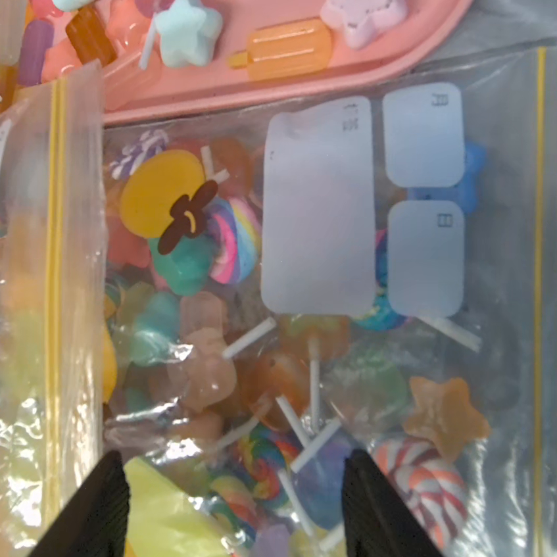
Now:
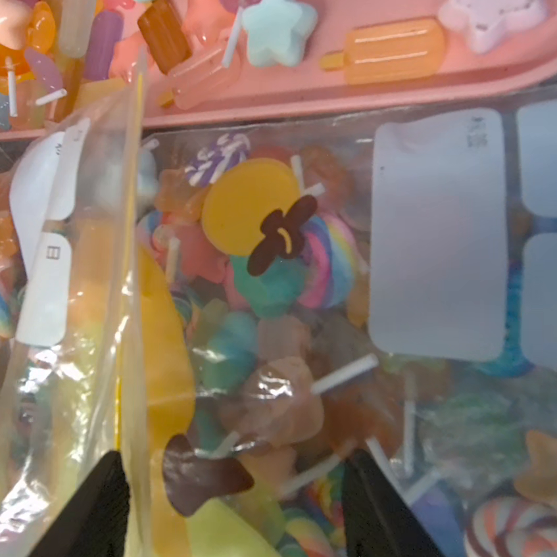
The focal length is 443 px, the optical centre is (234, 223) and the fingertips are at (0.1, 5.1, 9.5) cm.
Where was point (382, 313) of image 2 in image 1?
[271, 279]
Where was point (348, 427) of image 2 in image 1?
[260, 388]
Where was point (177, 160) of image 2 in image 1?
[103, 156]
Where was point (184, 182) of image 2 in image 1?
[108, 176]
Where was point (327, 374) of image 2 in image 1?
[236, 340]
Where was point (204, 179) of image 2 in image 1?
[124, 172]
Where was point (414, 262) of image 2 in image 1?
[301, 233]
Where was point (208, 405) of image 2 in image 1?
[136, 378]
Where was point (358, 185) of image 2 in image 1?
[254, 168]
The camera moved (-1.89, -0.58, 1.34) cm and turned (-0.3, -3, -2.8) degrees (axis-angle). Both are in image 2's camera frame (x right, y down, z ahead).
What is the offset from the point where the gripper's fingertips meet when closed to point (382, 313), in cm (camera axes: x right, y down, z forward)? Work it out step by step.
Same point in image 1: (271, 279)
Lens distortion: small
Corrected for the turn = (271, 279) rotated by (0.3, 3, 2.8) degrees = (292, 279)
Disparity in x = 292 - 382 = -90 px
Pixels from centre = 292 - 234 = 58 px
Depth = (focal length · move right - pixels from centre · move ahead) / disparity = (443 · (-1.89) - 58 · 1.34) / (-90) = (-837.27 - 77.72) / (-90) = -914.99 / (-90) = 10.2 cm
Right of the camera ≈ 3.4 cm
Down from the camera ≈ 1.9 cm
Offset = (right, down, depth) - fingertips = (3.4, 1.9, 10.2) - (0.1, 5.1, 9.5) = (3.3, -3.2, 0.7) cm
Would closing now pinch that exact spot? no
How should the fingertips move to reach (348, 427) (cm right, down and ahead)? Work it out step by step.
Same point in image 1: (260, 388)
Lens distortion: small
Corrected for the turn = (260, 388) rotated by (0.3, 3, 2.8) degrees = (275, 388)
Disparity in x = 275 - 348 = -73 px
Pixels from centre = 275 - 234 = 41 px
Depth = (focal length · move right - pixels from centre · move ahead) / disparity = (443 · (-1.89) - 41 · 1.34) / (-73) = (-837.27 - 54.94) / (-73) = -892.21 / (-73) = 12.2 cm
Right of the camera ≈ 3.1 cm
Down from the camera ≈ 5.2 cm
Offset = (right, down, depth) - fingertips = (3.1, 5.2, 12.2) - (0.1, 5.1, 9.5) = (3.0, 0.1, 2.7) cm
Would closing now pinch that exact spot? no
